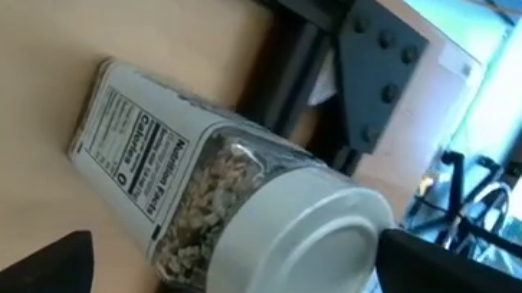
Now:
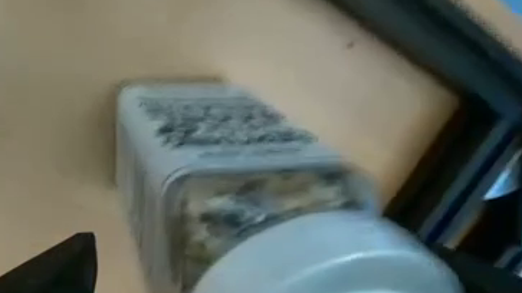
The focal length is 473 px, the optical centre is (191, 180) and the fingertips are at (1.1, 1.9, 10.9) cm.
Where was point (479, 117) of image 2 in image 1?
[288, 24]
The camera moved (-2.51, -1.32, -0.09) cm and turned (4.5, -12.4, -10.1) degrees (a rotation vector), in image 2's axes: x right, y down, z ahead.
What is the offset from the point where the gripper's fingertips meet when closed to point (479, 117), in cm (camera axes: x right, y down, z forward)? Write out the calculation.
Match in image 1: (288, 24)
Lens distortion: small
With the camera's turn undone = (288, 24) rotated by (-4.5, 12.4, 10.1) degrees = (422, 83)
Disparity in x = 422 − 479 = -57 px
Pixels from centre = 422 − 191 = 231 px
Depth = (focal length × move right − pixels from centre × move ahead) ÷ disparity = (473 × (-2.51) − 231 × (-0.09)) ÷ (-57) = (-1187.23 − (-20.79)) ÷ (-57) = -1166.44 ÷ (-57) = 20.5 cm
Right of the camera = (x − centre x) × depth ÷ focal length = (479 − 191) × 20.5 ÷ 473 = 12.5 cm
Down from the camera = (y − centre y) × depth ÷ focal length = (117 − 180) × 20.5 ÷ 473 = -2.7 cm
Offset = (right, down, depth) − fingertips = (12.5, -2.7, 20.5) − (1.1, 1.9, 10.9) = (11.4, -4.6, 9.6) cm
If I closed now, would that point be between the fingertips? no
